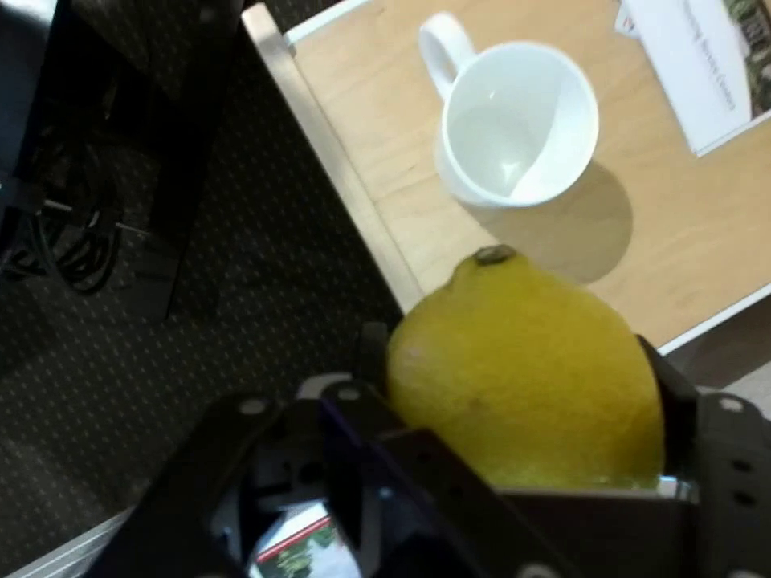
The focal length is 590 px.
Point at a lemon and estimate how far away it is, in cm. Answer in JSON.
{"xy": [528, 352], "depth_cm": 12.8}
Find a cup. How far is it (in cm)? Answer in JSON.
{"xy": [519, 121], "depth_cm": 42.4}
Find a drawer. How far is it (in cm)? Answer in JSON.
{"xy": [749, 229], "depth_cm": 45.2}
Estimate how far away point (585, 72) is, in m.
0.443
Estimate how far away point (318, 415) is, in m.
0.120
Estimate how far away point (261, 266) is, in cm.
113.3
